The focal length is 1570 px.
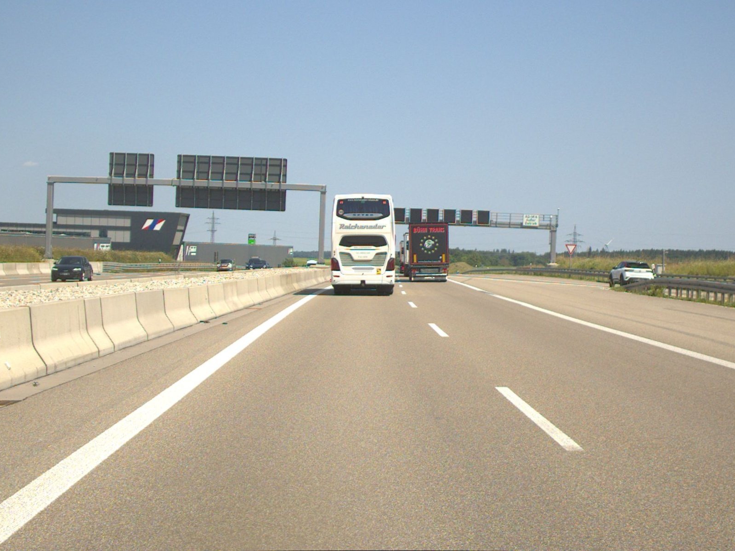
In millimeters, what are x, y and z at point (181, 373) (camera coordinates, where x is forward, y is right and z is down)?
(19892, -2347, 1225)

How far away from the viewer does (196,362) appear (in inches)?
855

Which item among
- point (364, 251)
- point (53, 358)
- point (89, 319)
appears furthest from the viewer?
point (364, 251)

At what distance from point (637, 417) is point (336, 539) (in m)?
7.06

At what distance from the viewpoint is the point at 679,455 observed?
12.1 m

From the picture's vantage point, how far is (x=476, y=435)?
44.0ft

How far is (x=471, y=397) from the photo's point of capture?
16.9m

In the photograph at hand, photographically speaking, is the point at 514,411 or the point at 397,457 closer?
the point at 397,457

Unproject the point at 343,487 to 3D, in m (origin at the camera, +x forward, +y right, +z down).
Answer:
(10.35, -0.16, 1.39)

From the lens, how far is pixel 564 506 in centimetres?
961

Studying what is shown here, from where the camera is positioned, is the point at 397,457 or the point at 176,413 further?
the point at 176,413

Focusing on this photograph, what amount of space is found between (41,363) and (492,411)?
6.07 meters

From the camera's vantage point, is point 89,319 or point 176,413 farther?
point 89,319

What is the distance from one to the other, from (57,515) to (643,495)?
12.1 feet

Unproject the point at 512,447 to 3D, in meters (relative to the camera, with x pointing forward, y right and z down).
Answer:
(12.55, 1.16, 1.36)

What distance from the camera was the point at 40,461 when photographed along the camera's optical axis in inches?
450

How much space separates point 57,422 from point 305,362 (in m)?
8.21

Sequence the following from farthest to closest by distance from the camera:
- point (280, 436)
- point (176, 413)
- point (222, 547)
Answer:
1. point (176, 413)
2. point (280, 436)
3. point (222, 547)

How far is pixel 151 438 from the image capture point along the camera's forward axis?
1289 cm

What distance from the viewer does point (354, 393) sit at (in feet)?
56.9

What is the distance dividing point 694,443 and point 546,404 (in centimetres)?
340

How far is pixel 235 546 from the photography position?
27.0 ft

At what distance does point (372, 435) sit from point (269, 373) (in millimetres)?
6865
